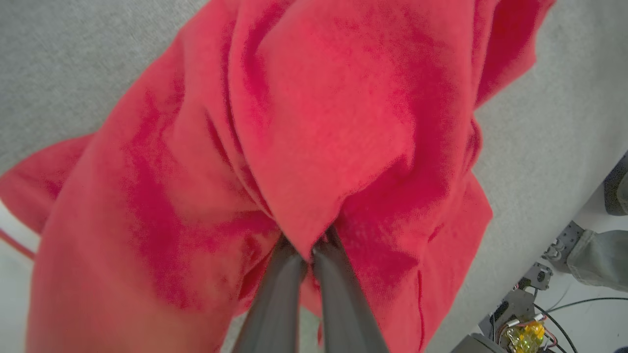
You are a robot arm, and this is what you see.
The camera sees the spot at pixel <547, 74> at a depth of 19 cm.
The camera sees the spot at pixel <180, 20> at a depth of 12 cm.
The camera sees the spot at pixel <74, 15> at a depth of 11 cm.
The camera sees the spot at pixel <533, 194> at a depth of 20 cm.
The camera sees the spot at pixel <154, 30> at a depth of 12 cm.
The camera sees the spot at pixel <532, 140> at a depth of 19 cm.
